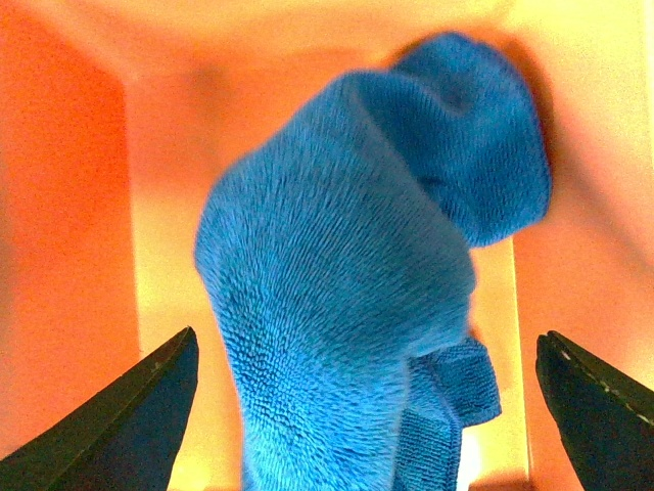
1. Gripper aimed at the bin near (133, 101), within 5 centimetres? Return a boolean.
false
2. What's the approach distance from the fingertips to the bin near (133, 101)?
Estimated 0.167 metres.
